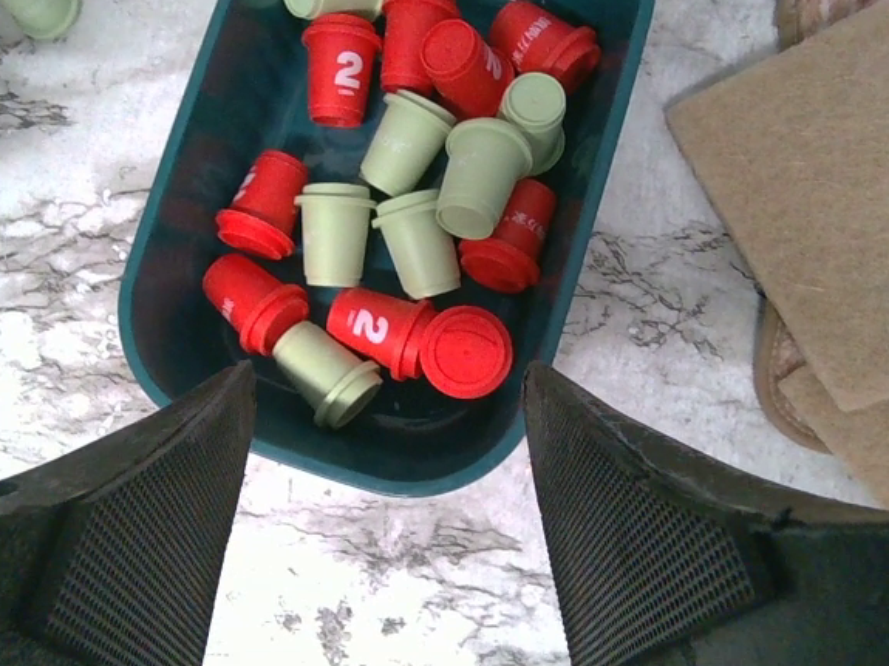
Measured from the fingertips, the green-lidded white cup near (413,129) is 0.147 meters away.
Right now, the dark teal storage basket near (419,444) is 0.127 meters from the gripper tips.
